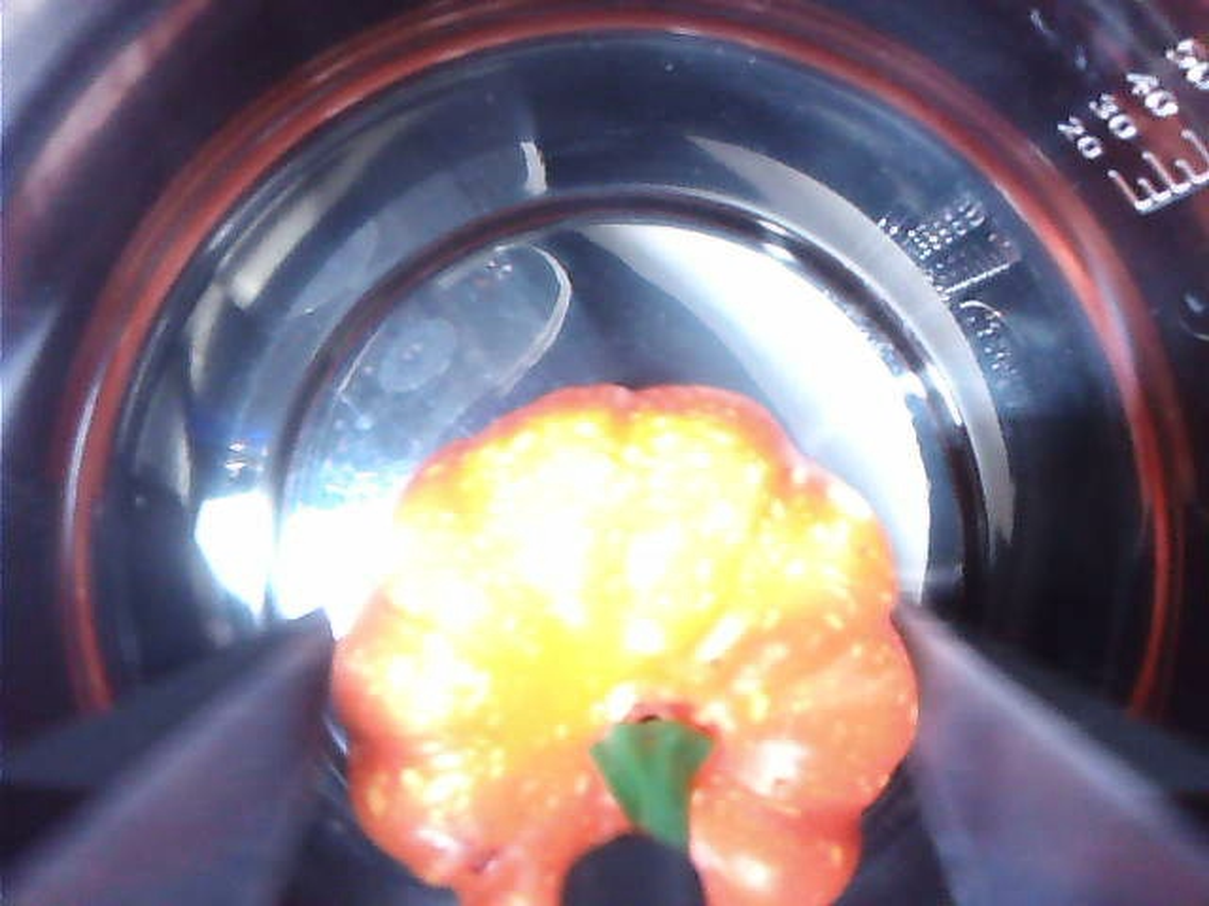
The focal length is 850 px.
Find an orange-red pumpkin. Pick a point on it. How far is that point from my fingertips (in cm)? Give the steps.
Where the fingertips would meet: at (619, 614), depth ≈ 13.4 cm
Orange-red pumpkin: at (624, 548), depth ≈ 10.0 cm
Ahead = object depth - fingertip depth = 10.0 - 13.4 = -3.4 cm
Right of the fingertips ≈ 0.1 cm
Down from the fingertips ≈ -1.4 cm
Straight-line distance = √(ahead² + right² + down²) = √((-3.4)² + 0.1² + (-1.4)²) = 3.7 cm
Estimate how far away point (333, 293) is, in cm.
15.9
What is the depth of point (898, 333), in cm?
17.2
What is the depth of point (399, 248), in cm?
16.2
